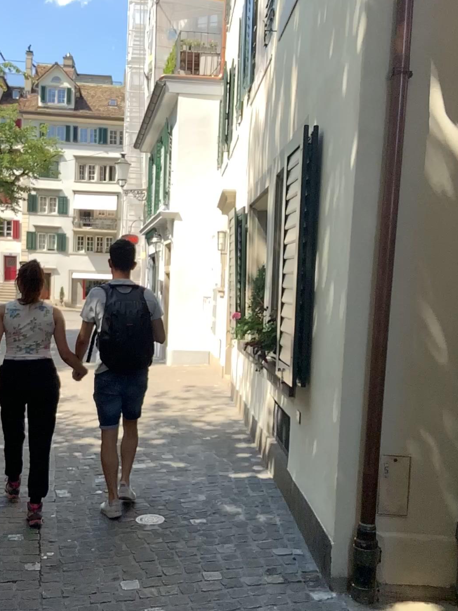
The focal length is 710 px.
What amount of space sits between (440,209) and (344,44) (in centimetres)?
104

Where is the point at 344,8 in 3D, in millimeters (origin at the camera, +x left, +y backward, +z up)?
(-601, -3803, 1551)

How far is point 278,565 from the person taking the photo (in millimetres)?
3726

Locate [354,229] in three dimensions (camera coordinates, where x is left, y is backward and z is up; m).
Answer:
(-0.60, -3.45, 0.37)

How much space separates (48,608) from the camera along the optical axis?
3163 mm

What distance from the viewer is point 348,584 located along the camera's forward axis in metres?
3.44

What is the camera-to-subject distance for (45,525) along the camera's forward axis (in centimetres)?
427

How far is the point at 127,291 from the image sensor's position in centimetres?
441

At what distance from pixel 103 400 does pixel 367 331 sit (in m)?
1.90

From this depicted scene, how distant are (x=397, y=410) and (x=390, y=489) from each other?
1.28 ft

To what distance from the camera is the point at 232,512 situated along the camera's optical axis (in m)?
4.57

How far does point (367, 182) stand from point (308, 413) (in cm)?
141

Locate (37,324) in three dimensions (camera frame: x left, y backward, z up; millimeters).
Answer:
(1211, -4442, -121)

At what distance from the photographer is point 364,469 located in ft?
11.0

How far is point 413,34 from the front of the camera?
3380mm

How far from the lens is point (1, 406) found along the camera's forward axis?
451 cm
